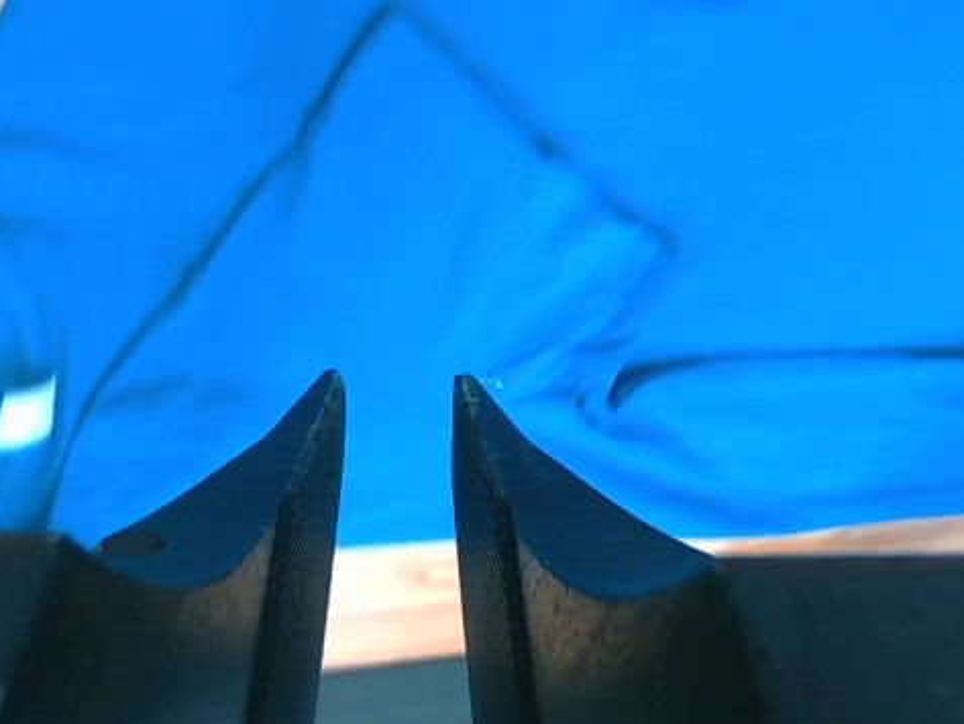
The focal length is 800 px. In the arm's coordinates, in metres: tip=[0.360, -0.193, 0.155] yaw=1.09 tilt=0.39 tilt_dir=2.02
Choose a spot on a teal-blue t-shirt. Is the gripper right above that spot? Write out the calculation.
Teal-blue t-shirt: pixel (532, 92)
Where the gripper would land: (299, 131)
Offset right in the image ≈ 0.082 m
Offset up in the image ≈ 0.007 m
Image right, in the arm's axes = (cos(yaw), sin(yaw)) = (cos(1.09), sin(1.09)) = (0.462, 0.887)
Image up, in the arm's axes = (-sin(yaw), cos(yaw)) = (-0.887, 0.462)
Move = offset right * image right + offset up * image up = 0.082 * (0.462, 0.887) + 0.007 * (-0.887, 0.462) = (0.032, 0.076) m
Goal = tip + move = (0.360, -0.193) + (0.032, 0.076) = (0.392, -0.117) m
Distance to move = sqrt(0.032^2 + 0.076^2) = 0.082 m
Lined up (within 0.02 m)? 0.082 >= 0.02, so no
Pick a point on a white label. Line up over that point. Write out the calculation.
White label: pixel (25, 421)
Where the gripper would land: (299, 131)
Offset right in the image ≈ -0.110 m
Offset up in the image ≈ -0.105 m
Image right, in the arm's axes = (cos(yaw), sin(yaw)) = (cos(1.09), sin(1.09)) = (0.462, 0.887)
Image up, in the arm's axes = (-sin(yaw), cos(yaw)) = (-0.887, 0.462)
Move = offset right * image right + offset up * image up = -0.110 * (0.462, 0.887) + (-0.105) * (-0.887, 0.462) = (0.042, -0.146) m
Goal = tip + move = (0.360, -0.193) + (0.042, -0.146) = (0.402, -0.339) m
Distance to move = sqrt(0.042^2 + (-0.146)^2) = 0.152 m
Lined up before moving (within 0.02 m)? 0.152 >= 0.02, so no
